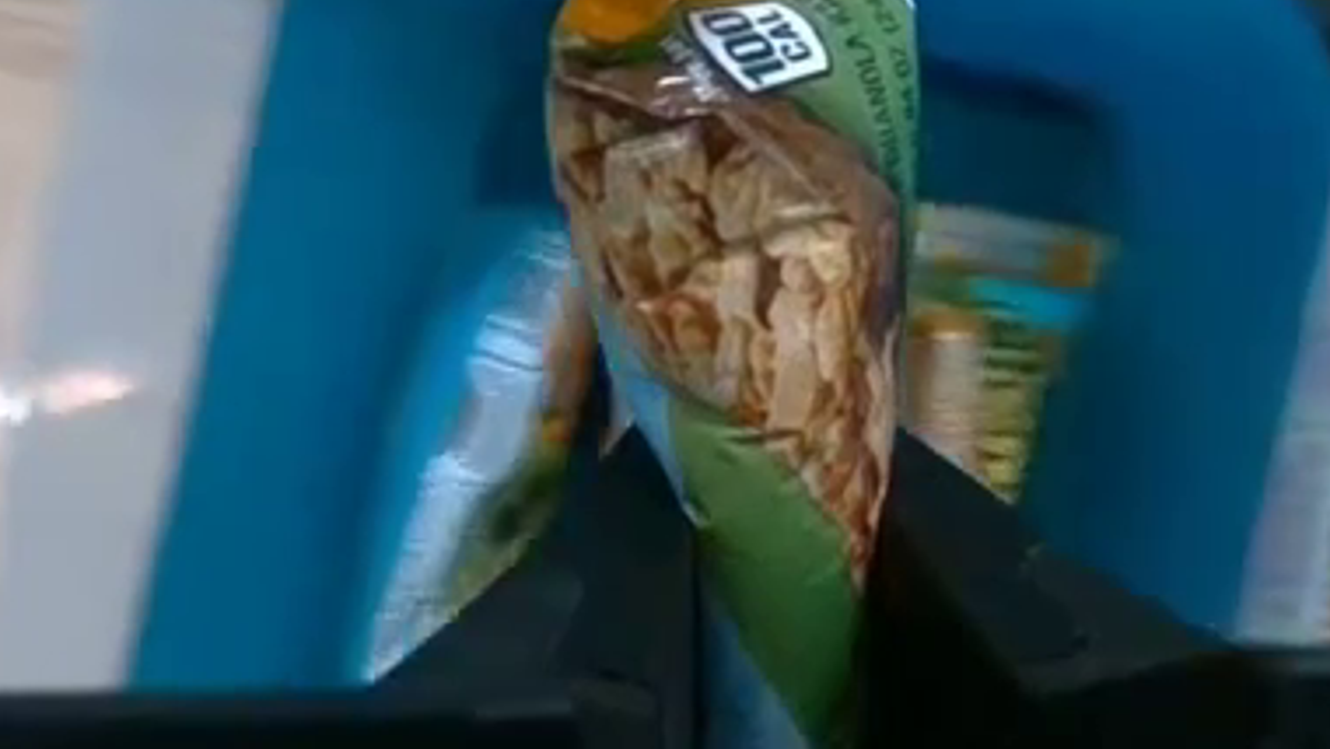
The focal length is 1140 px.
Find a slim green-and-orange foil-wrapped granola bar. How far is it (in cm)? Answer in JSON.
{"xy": [740, 246], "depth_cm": 7.6}
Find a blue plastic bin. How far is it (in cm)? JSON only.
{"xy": [337, 281], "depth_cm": 16.8}
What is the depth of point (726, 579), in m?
0.078
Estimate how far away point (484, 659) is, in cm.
6.0
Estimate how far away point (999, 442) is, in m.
0.163
